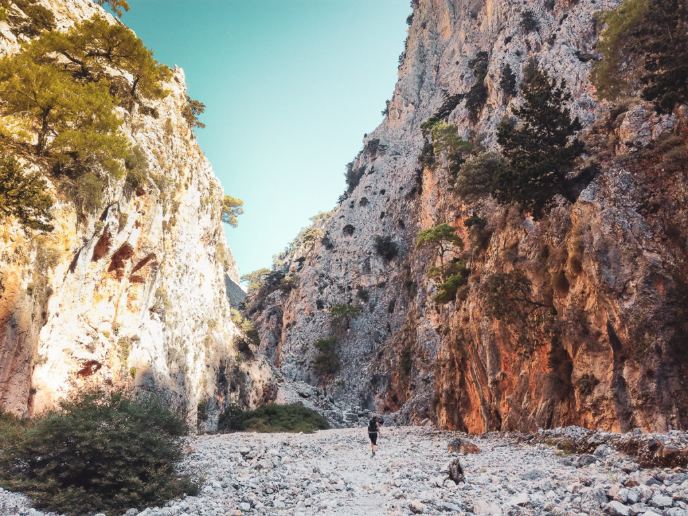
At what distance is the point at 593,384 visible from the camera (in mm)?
14273

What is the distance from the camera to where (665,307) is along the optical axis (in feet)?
40.4

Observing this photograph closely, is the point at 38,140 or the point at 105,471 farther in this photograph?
the point at 38,140

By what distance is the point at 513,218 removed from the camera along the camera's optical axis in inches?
861

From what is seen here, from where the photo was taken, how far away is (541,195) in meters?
18.0

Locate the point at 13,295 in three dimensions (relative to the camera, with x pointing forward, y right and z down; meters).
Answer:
(13.04, -11.37, 1.28)

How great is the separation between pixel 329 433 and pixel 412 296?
99.2ft

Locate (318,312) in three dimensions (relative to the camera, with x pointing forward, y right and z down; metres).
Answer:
(67.00, -4.45, 9.55)

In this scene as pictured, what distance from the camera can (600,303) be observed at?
1459cm

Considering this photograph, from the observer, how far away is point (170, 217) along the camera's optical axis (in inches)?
1102

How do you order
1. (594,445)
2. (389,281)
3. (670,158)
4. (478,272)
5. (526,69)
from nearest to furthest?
(594,445) < (670,158) < (478,272) < (526,69) < (389,281)

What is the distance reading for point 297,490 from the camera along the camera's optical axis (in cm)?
825

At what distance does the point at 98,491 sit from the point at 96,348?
1333 centimetres

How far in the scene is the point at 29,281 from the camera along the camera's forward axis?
13.8 m

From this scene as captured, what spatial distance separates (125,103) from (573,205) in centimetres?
2702

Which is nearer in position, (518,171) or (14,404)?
(14,404)

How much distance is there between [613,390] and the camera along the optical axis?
13227mm

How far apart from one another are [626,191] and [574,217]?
6.70 ft

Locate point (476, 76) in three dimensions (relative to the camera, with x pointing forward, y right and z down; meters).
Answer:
(52.59, 18.39, -25.19)

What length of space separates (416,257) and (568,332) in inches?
1648

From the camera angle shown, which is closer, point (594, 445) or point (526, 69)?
point (594, 445)

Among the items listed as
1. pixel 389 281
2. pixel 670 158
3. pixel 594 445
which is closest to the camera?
pixel 594 445

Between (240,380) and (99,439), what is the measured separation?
102 ft
